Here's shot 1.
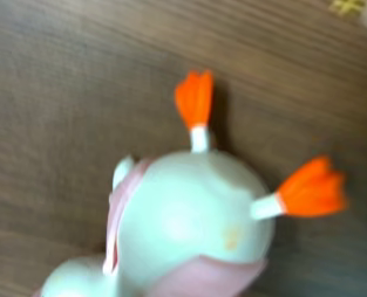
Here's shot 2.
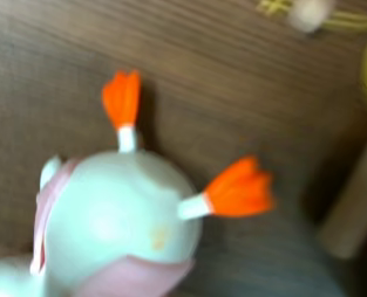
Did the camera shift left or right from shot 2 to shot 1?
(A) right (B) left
B

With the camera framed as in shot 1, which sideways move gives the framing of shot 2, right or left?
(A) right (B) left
A

